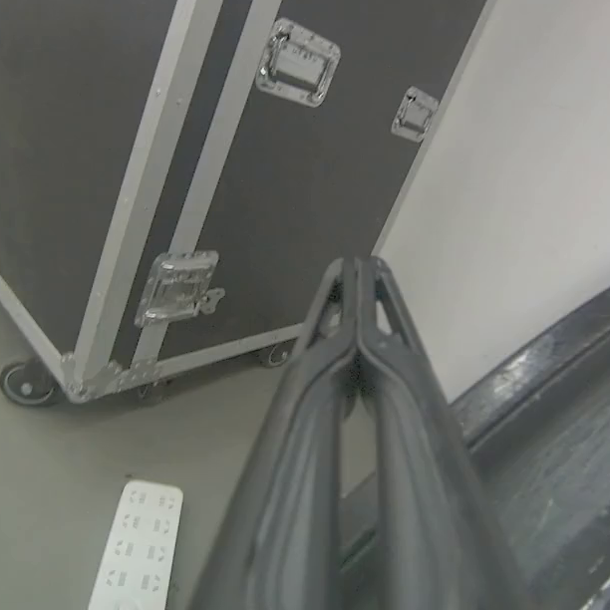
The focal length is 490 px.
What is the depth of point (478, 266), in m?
1.15
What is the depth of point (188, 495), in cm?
87.3
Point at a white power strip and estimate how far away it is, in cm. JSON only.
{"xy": [134, 551], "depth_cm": 71.8}
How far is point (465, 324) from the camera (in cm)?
117.1
